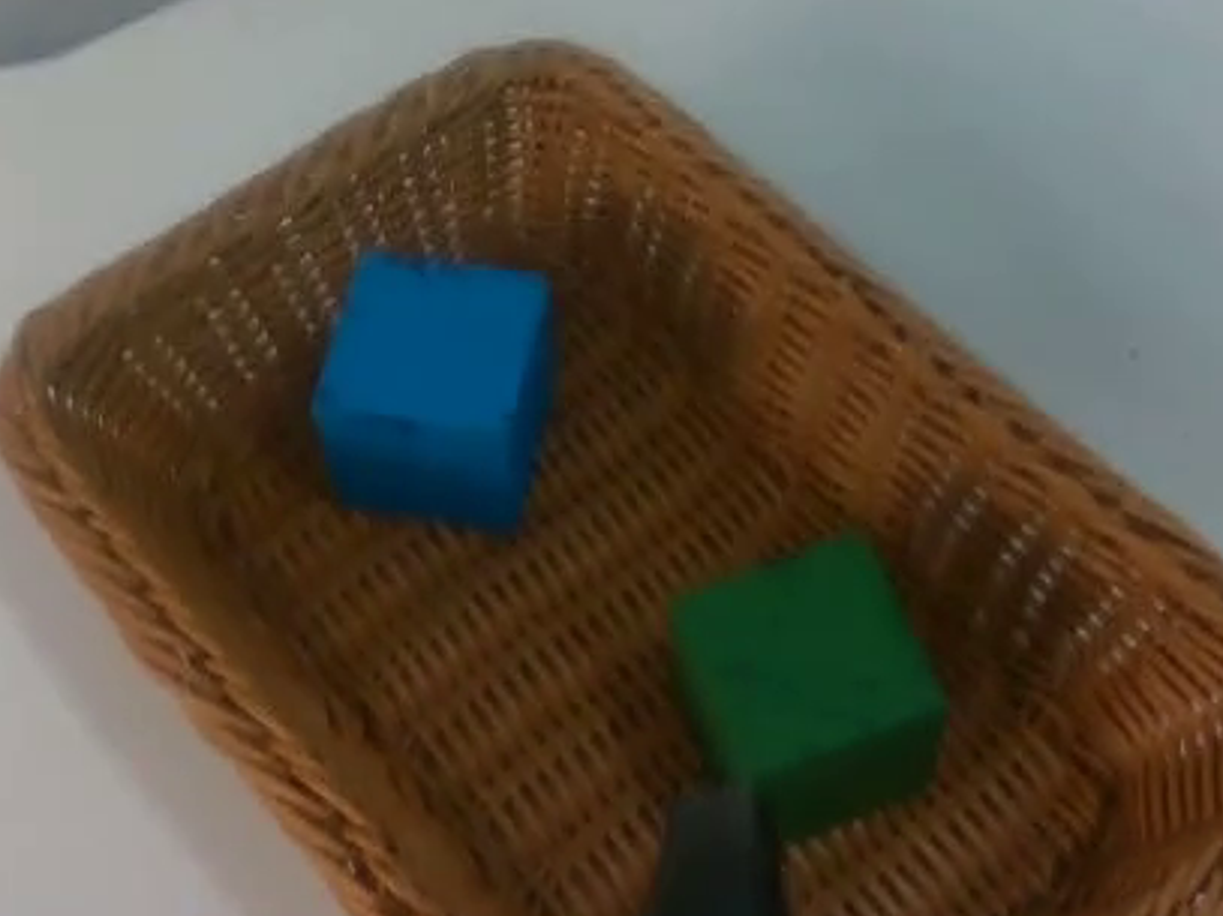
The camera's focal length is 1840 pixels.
Suppose a detector swapped the horizontal pixel positions of the blue cube at (x=437, y=379) and the green cube at (x=809, y=683), with x growing rightward. Would the x-value it gives the blue cube at (x=437, y=379) be too small or too large?
=> too large
To decrease the gap between the green cube at (x=809, y=683) and the blue cube at (x=437, y=379) by moving only the green cube at (x=809, y=683), do I sweep it left or right in the image?
=> left
